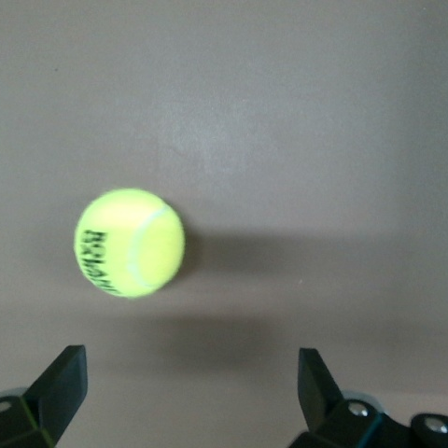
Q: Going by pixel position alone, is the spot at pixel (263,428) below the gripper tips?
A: yes
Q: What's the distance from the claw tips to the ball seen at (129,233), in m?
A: 0.084
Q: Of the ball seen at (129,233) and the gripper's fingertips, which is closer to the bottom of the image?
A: the gripper's fingertips
